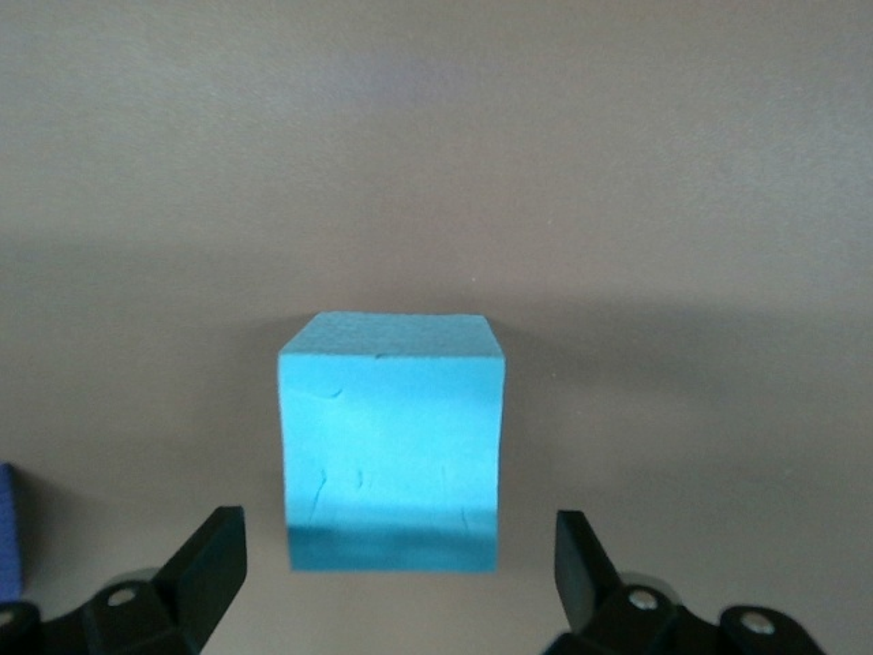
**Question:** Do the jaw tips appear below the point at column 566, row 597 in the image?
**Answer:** no

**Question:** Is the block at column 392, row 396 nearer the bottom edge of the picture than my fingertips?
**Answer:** no

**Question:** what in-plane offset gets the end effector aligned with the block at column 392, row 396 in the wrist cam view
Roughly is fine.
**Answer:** 0 cm to the left, 5 cm up

